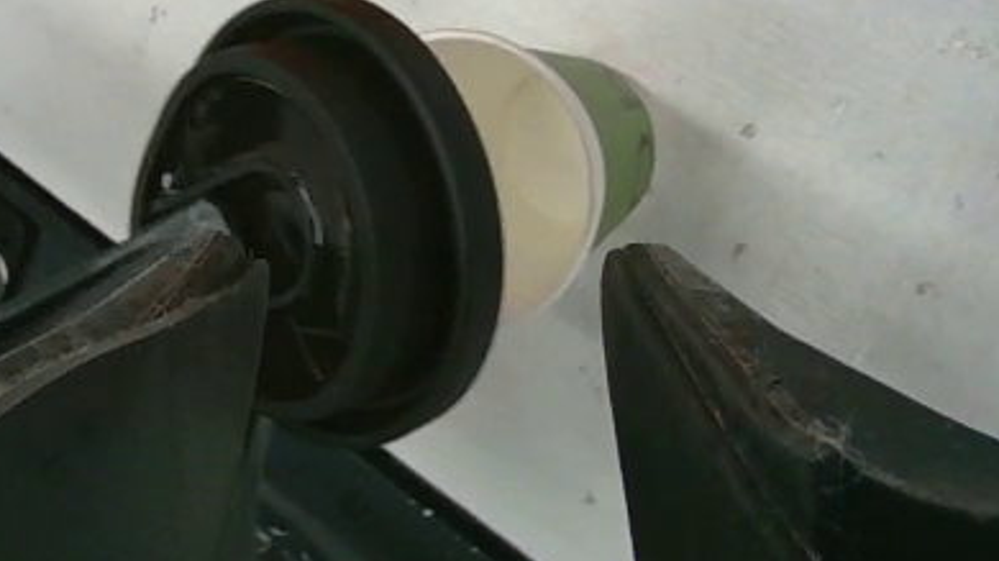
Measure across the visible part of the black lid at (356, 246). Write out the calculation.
Actual span ≈ 8.0 cm
Edge pixels: (215, 38), (458, 396)
Span in the image = √((458 - 215)² + (396 - 38)²) = 433 px
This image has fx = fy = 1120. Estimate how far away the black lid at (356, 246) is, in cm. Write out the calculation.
Distance from the camera = focal length · actual span / span in the image = 1120 · 8.0 / 433 = 20.7 cm
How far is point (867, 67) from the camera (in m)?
0.37
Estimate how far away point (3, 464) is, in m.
0.07
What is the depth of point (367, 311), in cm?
18.5
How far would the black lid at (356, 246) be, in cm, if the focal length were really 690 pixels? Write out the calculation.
Distance from the camera = focal length · actual span / span in the image = 690 · 8.0 / 433 = 12.7 cm
